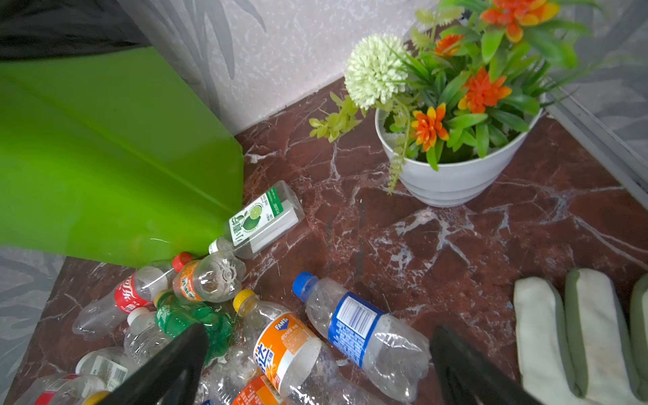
(1) Distance of the blue-capped bottle located at (385, 346) from the lens, in cm? Answer in JSON.
Solution: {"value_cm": 20.1}
(2) Determine whether the blue-capped bottle located at (385, 346) is wider than 4 cm. Answer in JSON.
Solution: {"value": true}
